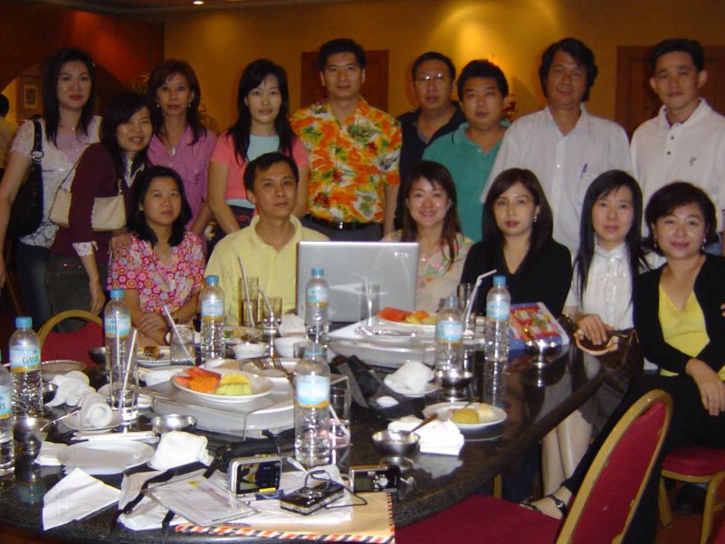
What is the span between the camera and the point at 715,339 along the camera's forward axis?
2.68 metres

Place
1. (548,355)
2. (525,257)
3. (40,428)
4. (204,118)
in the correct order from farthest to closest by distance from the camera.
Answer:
(204,118), (525,257), (548,355), (40,428)

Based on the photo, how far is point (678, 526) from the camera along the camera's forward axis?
3.04 metres

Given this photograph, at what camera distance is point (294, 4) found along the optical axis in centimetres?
1087

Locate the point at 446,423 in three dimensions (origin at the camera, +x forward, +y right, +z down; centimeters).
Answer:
(165, 16, 29)

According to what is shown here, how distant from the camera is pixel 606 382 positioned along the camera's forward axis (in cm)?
239

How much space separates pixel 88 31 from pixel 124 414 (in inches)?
398

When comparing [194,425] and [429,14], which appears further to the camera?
[429,14]

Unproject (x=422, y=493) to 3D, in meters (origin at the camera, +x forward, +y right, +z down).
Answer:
(1.43, 0.10, 0.37)

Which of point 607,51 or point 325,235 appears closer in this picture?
point 325,235

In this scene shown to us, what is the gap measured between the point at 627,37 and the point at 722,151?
659cm

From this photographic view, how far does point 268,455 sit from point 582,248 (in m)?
1.90

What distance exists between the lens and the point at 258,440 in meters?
1.66

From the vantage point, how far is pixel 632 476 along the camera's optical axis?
5.41ft

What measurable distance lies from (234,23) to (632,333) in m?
9.62

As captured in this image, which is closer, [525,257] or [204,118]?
[525,257]

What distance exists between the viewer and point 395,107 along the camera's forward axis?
1057 centimetres

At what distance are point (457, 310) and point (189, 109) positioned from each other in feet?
6.60

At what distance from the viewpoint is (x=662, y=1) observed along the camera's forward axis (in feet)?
30.3

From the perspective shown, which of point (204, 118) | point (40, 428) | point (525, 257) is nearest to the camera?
point (40, 428)

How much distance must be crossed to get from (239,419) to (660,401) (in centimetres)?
82

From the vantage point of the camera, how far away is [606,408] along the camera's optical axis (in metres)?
2.57

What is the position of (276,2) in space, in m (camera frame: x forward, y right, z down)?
(10.85, -1.08, -3.40)
